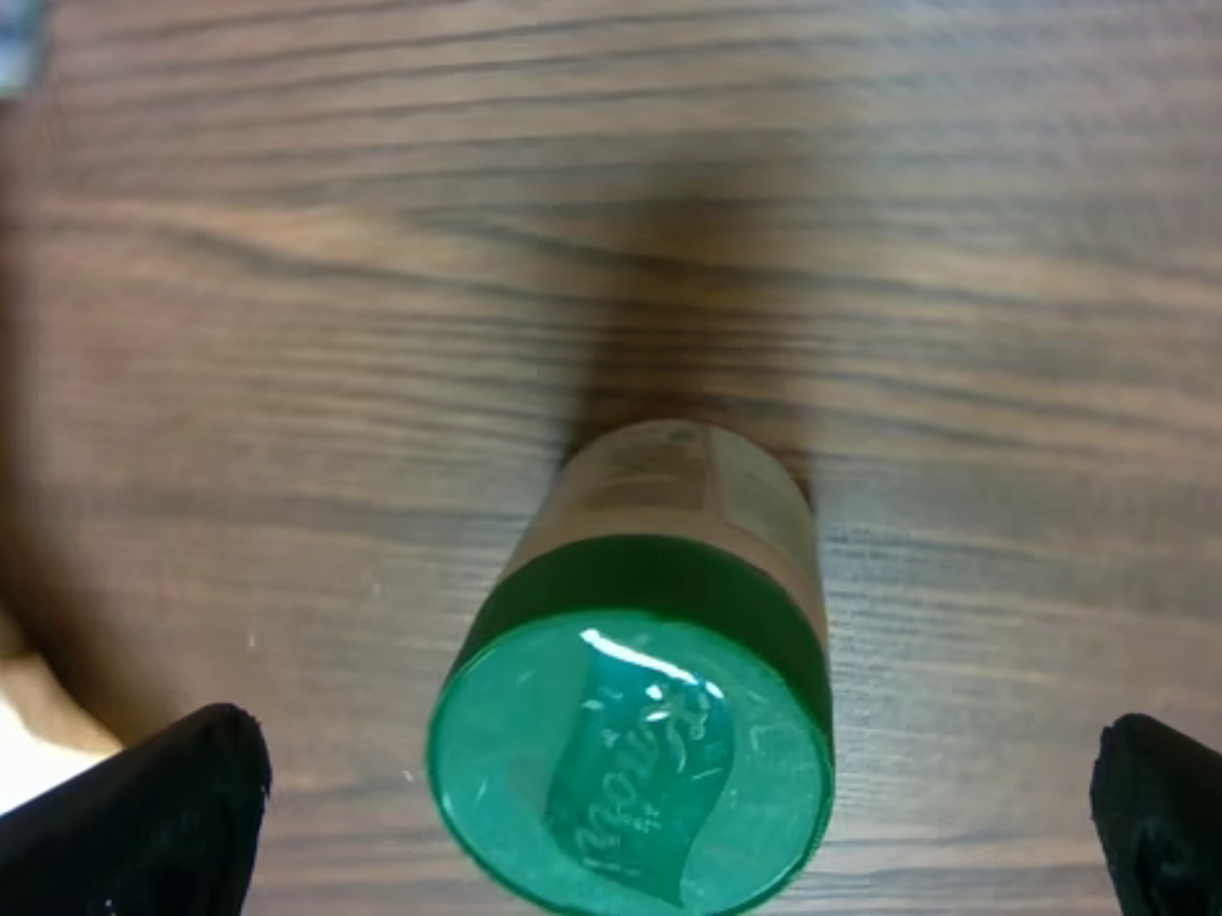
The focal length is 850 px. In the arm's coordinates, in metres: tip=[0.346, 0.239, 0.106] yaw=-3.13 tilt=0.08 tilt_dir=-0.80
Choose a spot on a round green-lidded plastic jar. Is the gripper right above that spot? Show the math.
Round green-lidded plastic jar: pixel (631, 738)
Going straight down, the gripper lands at: (706, 611)
Error right in the picture: about -0.010 m
Error up in the picture: about -0.018 m
Picture right, in the arm's axes = (cos(yaw), sin(yaw)) = (cos(-3.13), sin(-3.13)) = (-1.000, -0.012)
Picture up, in the arm's axes = (-sin(yaw), cos(yaw)) = (0.012, -1.000)
Move = error right * picture right + error up * picture up = -0.010 * (-1.000, -0.012) + (-0.018) * (0.012, -1.000) = (0.010, 0.018) m
New position = tip + move = (0.346, 0.239) + (0.010, 0.018) = (0.356, 0.257) m
Distance to move = sqrt(0.010^2 + 0.018^2) = 0.021 m
Lined up (within 0.02 m)? 0.021 >= 0.02, so no
